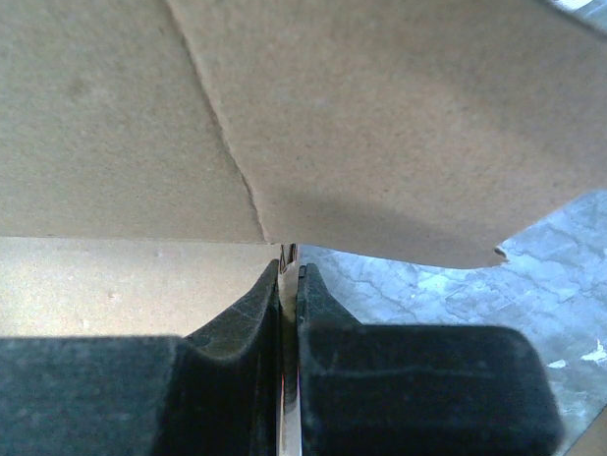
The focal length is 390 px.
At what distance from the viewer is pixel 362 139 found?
8.5 centimetres

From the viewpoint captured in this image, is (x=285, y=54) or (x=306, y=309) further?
(x=306, y=309)

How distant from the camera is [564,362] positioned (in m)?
0.170

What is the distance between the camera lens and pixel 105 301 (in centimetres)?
17.9

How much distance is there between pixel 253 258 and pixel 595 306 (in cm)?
14.7

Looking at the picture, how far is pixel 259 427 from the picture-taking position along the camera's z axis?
6.6 cm

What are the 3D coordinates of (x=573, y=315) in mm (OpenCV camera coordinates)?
(117, 38, 164)

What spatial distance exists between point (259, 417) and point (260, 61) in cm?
6.3

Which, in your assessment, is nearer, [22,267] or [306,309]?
[306,309]

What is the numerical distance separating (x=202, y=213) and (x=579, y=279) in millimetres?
155

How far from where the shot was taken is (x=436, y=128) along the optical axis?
81 mm

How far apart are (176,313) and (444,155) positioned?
0.138m

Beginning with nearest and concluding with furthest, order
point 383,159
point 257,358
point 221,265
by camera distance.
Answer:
point 257,358 → point 383,159 → point 221,265

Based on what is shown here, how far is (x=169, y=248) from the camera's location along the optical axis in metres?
0.167

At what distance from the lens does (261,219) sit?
0.113 m

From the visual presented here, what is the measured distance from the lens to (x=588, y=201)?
152mm

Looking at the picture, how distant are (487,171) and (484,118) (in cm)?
1.7

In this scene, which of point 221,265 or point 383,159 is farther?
point 221,265

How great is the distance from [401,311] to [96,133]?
0.463ft

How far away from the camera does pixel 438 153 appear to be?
87 millimetres

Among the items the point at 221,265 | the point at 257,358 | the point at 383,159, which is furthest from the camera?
the point at 221,265

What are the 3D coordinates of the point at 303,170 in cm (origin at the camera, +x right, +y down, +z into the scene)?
(0.0, -1.4, 9.5)

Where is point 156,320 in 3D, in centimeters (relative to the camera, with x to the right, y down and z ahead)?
(-6.8, 4.3, 17.9)
